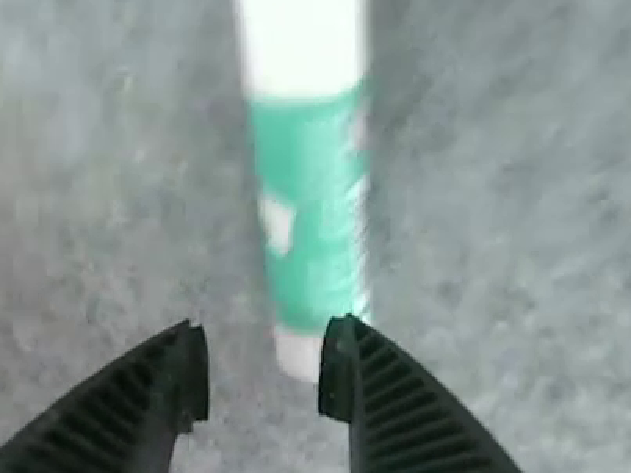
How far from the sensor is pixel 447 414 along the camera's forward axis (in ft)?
0.345

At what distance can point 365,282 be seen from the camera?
147 mm

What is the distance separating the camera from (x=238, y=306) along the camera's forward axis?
6.02 inches

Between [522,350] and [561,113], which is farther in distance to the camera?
[522,350]

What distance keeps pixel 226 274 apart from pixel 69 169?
3.8 centimetres

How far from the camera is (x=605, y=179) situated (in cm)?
13.5

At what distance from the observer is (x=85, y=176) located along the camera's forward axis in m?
0.135

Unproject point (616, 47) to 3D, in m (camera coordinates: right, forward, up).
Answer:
(0.049, 0.121, 0.031)

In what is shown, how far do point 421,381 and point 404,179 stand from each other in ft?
0.130

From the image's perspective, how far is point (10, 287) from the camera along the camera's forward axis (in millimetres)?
151

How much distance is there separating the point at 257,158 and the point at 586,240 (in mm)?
66

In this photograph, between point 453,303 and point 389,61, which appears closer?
point 389,61

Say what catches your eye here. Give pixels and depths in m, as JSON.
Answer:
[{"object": "glue stick", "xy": [304, 148], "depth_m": 0.120}]

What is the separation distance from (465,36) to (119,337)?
9.7cm

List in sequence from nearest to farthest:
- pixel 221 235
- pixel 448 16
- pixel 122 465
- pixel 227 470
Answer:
pixel 122 465
pixel 448 16
pixel 221 235
pixel 227 470

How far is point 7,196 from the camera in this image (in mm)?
138

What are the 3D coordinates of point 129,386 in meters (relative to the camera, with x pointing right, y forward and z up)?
(-0.029, 0.108, -0.023)

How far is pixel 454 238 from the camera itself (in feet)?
0.467
